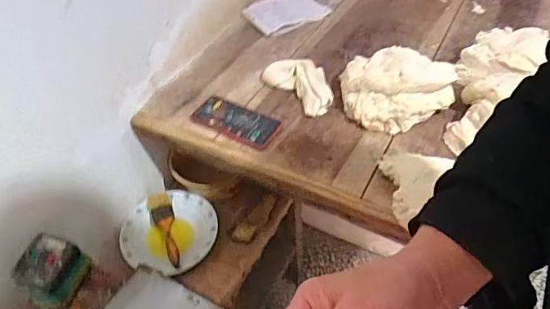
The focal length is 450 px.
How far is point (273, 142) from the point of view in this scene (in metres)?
0.82

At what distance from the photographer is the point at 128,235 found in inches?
38.00

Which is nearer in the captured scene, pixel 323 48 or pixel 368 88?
pixel 368 88

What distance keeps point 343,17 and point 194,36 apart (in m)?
0.38

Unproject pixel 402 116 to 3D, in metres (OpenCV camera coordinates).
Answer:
(0.227, -0.069, 0.819)

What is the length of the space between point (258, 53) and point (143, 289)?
55.9 centimetres

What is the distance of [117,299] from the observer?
2.298 feet

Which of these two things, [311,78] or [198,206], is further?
[198,206]

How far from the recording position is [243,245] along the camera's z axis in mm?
963

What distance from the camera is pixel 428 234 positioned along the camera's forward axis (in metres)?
0.34

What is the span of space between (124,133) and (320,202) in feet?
1.42

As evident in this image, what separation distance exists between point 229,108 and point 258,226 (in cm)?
27.7

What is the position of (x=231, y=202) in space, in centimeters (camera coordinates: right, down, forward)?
(-9.8, 10.7, 101.6)

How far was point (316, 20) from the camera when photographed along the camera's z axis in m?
1.11

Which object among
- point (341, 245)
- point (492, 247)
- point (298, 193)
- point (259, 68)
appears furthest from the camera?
point (341, 245)

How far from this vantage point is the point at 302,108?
34.76 inches

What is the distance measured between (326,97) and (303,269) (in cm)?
76.7

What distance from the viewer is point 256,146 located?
81.2 centimetres

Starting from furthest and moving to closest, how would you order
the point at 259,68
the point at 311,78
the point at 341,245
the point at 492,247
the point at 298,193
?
the point at 341,245, the point at 259,68, the point at 311,78, the point at 298,193, the point at 492,247

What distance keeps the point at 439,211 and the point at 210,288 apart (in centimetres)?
63.7

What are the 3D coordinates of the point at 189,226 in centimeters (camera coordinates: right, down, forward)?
(-18.1, 15.1, 94.9)

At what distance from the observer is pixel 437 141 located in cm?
82.4

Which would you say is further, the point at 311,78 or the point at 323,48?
the point at 323,48
